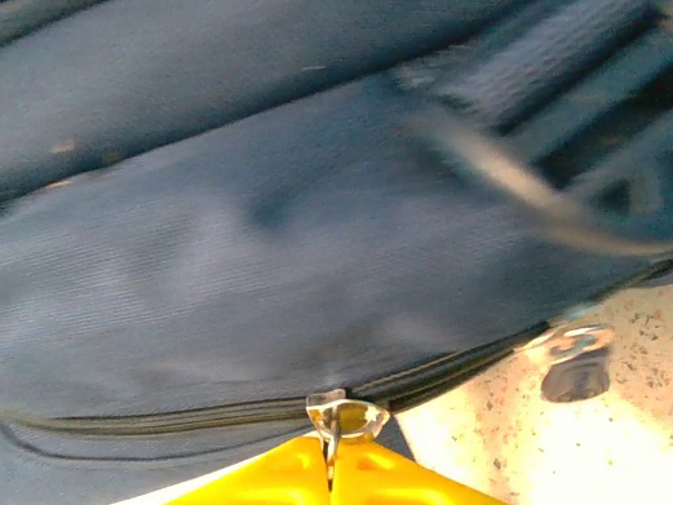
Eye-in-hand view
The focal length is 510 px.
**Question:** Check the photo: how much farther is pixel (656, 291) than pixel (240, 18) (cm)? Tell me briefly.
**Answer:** Close to 13.5 centimetres.

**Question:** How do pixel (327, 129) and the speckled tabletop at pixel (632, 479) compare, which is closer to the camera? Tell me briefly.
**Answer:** Should be pixel (327, 129).

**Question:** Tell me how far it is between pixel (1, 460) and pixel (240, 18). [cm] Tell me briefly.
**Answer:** That's roughly 10.3 centimetres.

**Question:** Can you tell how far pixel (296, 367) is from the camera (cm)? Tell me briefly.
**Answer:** Approximately 8.6 centimetres.

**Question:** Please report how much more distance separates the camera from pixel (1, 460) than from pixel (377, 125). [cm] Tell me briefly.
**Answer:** 3.1 centimetres farther.

